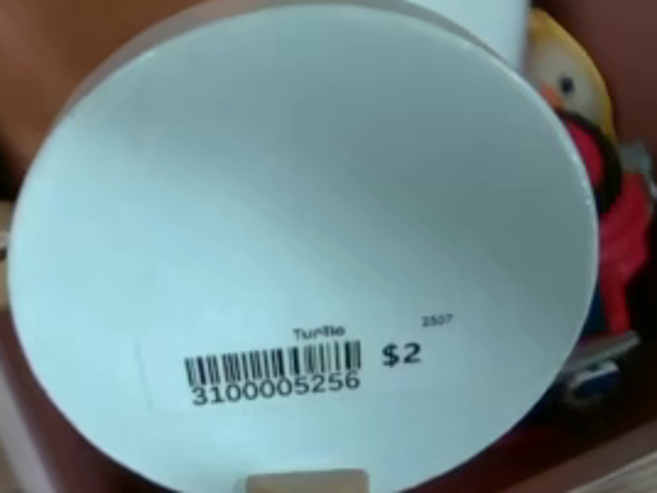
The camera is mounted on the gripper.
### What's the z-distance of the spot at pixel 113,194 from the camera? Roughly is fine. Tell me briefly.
Roughly 3 inches.

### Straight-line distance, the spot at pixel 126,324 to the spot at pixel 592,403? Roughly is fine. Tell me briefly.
Roughly 6 inches.

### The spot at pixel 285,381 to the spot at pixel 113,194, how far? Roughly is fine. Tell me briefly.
It's about 1 inch.

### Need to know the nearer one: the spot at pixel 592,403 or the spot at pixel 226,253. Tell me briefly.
Going with the spot at pixel 226,253.

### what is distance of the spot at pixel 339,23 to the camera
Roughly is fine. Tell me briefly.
About 3 inches from the camera.

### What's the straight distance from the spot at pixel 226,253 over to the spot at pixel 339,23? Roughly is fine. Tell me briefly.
1 inch

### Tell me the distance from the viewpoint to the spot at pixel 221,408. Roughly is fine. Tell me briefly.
The spot at pixel 221,408 sits about 3 inches away.

